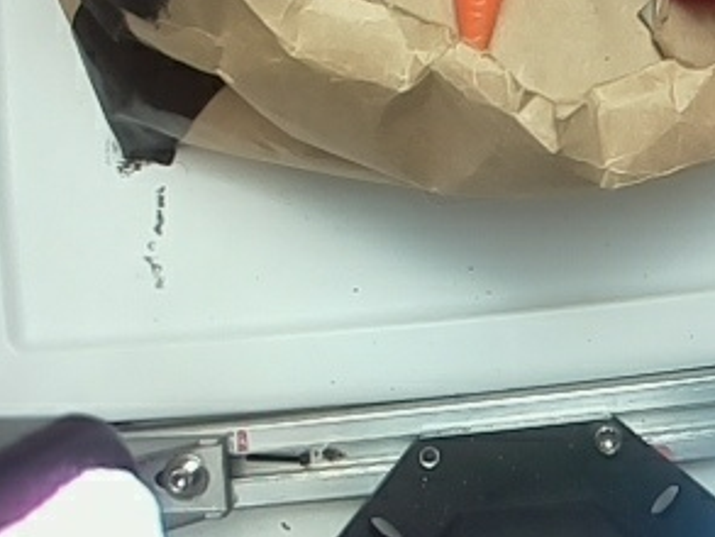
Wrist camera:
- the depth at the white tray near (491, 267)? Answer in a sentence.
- From the viewpoint of this photo, the white tray near (491, 267) is 29.3 cm away.
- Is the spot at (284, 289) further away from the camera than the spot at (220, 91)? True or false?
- True.
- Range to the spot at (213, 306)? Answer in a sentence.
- The distance from the camera to the spot at (213, 306) is 30.4 cm.
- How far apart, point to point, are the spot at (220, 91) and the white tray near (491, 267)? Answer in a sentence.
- The estimated distance from the white tray near (491, 267) to the spot at (220, 91) is 12.1 cm.
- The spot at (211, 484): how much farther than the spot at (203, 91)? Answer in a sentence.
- The extra depth of the spot at (211, 484) over the spot at (203, 91) is 7.8 cm.
